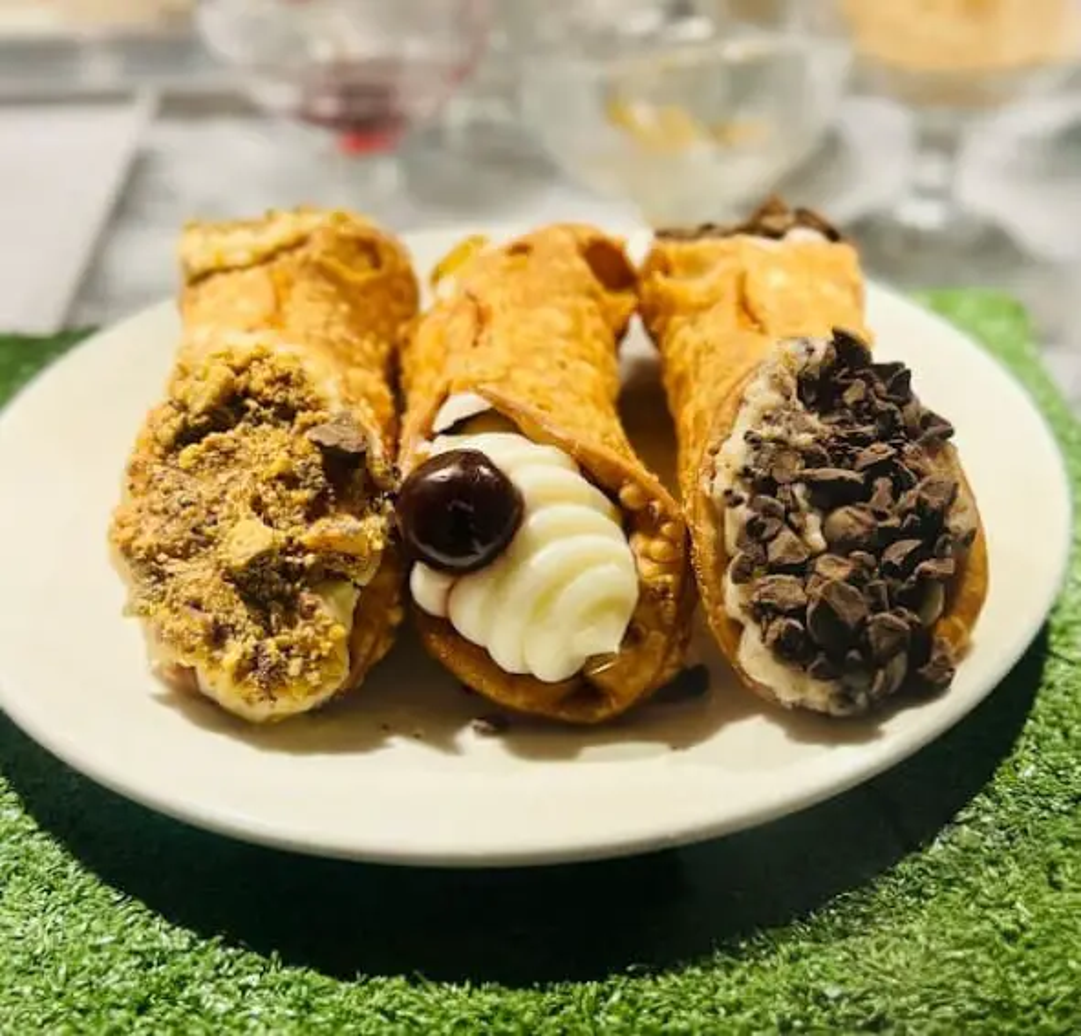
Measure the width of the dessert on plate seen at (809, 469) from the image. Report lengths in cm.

5

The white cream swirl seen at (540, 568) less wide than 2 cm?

No

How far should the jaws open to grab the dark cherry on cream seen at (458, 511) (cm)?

2

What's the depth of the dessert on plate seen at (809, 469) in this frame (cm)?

41

